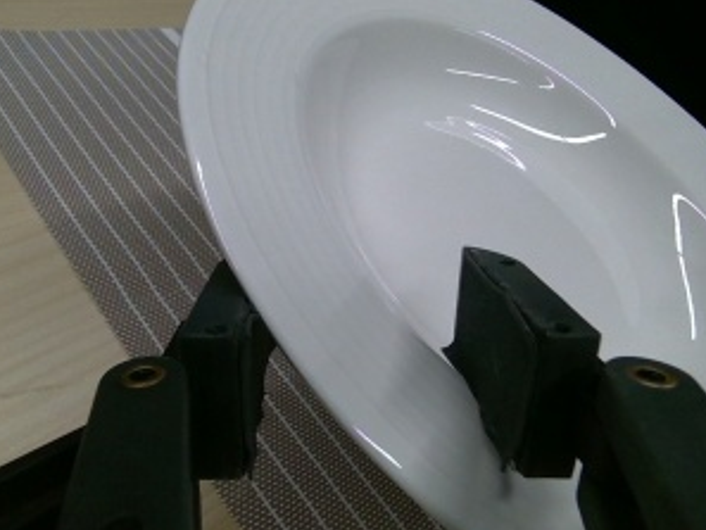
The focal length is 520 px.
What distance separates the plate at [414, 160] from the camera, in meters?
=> 0.170 m
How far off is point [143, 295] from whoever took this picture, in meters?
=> 0.225 m
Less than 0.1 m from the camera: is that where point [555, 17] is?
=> No
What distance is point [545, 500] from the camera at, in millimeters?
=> 82 mm
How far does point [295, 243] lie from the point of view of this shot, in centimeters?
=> 9.0 cm
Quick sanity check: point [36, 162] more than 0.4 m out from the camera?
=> No
